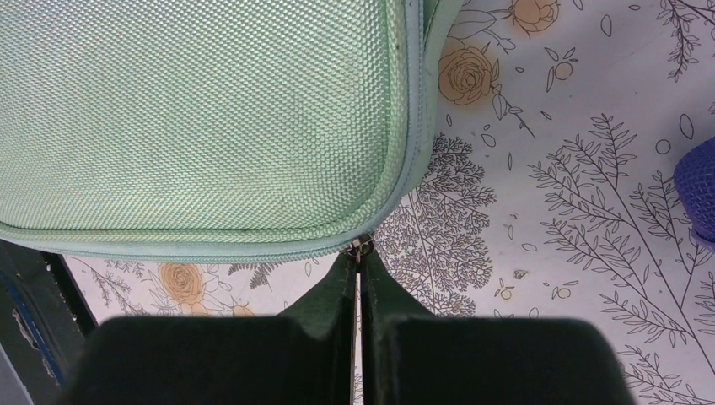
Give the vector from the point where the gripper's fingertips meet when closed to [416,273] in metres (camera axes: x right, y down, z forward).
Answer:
(0.033, 0.021, 0.063)

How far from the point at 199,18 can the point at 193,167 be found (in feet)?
0.158

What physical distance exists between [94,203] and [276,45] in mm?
101

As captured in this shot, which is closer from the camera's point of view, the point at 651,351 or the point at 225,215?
the point at 225,215

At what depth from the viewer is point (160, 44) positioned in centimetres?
12.1

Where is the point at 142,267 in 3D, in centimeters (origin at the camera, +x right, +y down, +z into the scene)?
(-17.0, 4.7, 28.1)

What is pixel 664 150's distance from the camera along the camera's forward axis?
0.161m

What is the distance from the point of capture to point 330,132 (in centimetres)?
11.0

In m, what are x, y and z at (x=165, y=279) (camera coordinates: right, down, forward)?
(-0.149, 0.056, 0.276)

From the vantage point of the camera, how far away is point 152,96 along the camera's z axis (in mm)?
126

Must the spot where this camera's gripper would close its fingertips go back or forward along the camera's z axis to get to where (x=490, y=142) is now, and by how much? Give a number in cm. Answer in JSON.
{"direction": "forward", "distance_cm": 3.4}

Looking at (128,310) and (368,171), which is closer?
(368,171)

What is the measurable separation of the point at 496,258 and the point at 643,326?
7.8cm

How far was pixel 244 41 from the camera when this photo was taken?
112 mm

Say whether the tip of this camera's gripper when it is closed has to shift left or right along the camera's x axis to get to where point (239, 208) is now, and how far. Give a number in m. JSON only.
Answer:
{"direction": "left", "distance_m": 0.041}

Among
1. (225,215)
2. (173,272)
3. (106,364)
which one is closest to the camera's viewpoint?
(106,364)

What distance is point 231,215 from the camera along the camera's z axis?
0.419 ft

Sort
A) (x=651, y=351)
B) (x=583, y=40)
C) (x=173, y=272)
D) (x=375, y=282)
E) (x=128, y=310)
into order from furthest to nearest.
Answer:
(x=128, y=310), (x=173, y=272), (x=651, y=351), (x=583, y=40), (x=375, y=282)

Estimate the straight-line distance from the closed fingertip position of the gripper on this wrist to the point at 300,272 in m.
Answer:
0.099

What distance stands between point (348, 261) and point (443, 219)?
95 mm

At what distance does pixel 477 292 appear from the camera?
0.204 m

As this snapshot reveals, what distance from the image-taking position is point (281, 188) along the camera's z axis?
0.120m

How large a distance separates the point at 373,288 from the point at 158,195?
92 millimetres

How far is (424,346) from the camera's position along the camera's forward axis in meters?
0.032

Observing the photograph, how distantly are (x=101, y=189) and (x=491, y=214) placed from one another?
17.8 cm

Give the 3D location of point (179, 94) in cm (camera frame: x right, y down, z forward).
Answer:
(-6.2, -3.8, 12.3)

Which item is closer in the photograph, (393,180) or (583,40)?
(393,180)
